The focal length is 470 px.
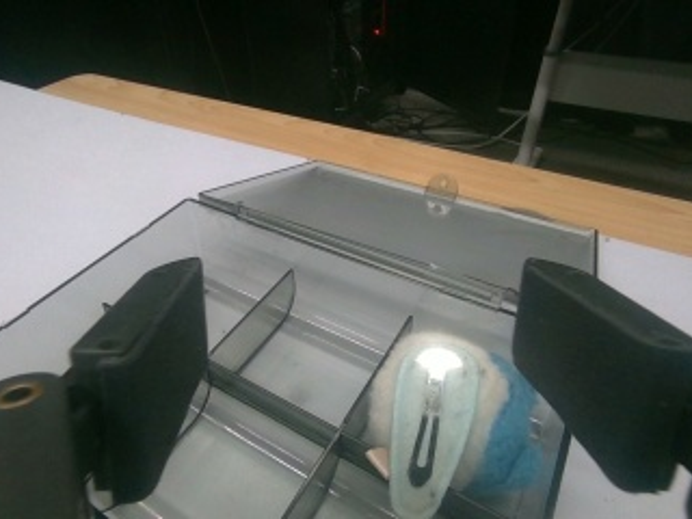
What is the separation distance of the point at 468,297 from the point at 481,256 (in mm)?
92

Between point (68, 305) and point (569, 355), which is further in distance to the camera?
point (68, 305)

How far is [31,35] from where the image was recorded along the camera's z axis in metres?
0.824

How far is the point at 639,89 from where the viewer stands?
1.413m

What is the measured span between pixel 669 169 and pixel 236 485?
1876 millimetres

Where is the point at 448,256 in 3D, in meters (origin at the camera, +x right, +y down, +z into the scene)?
(0.055, -0.002, 0.261)

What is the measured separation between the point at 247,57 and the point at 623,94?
1204mm

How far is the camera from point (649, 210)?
0.326 metres

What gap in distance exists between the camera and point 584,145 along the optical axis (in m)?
1.772

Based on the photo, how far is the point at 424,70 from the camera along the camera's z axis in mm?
1916

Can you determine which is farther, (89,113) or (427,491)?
(89,113)

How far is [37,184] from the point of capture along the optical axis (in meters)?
0.321

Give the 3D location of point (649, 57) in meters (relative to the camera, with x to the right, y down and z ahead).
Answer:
(0.953, -0.638, 1.552)

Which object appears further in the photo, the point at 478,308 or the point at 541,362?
the point at 478,308

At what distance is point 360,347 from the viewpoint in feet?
0.679

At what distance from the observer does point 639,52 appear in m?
1.559

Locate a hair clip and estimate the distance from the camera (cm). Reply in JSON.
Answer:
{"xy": [424, 427], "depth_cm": 14.3}

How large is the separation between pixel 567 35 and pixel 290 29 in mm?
891
